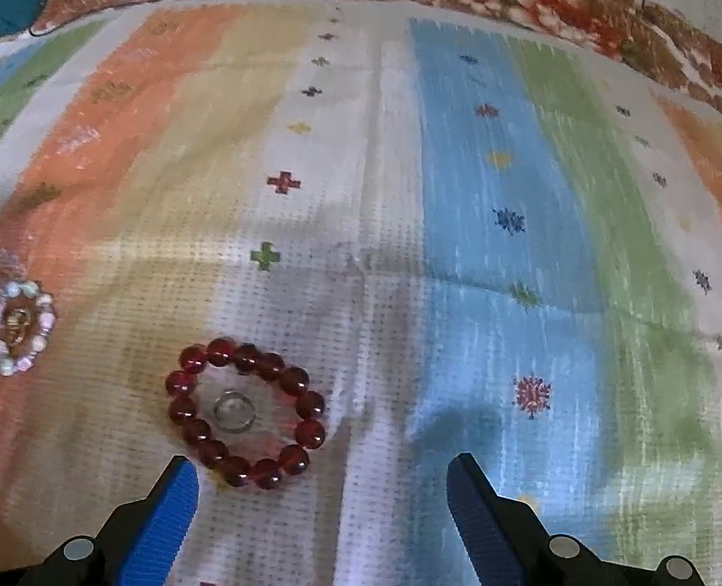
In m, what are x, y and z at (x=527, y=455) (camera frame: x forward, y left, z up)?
(0.184, -0.081, -0.075)

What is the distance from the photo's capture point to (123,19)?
422 millimetres

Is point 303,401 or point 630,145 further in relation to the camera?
point 630,145

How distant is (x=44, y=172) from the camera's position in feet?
0.87

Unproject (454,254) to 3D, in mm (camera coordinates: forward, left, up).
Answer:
(240, -53, 23)

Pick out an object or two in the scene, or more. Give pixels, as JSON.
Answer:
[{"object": "red bracelet", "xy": [247, 422]}]

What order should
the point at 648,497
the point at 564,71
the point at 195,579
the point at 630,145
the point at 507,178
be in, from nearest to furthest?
the point at 195,579, the point at 648,497, the point at 507,178, the point at 630,145, the point at 564,71

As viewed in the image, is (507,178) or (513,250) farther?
(507,178)

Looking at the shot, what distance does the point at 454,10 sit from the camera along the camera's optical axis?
1.578ft

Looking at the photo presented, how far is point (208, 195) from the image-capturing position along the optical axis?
24.9 centimetres

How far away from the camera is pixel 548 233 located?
10.29 inches

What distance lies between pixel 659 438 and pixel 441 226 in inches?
7.17

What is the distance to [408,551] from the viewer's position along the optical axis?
0.16 m

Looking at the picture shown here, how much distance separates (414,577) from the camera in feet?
0.49

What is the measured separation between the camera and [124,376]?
0.612 feet

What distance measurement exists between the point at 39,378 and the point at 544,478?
0.885ft

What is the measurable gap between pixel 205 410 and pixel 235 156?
0.566ft

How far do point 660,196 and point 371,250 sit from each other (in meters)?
0.29
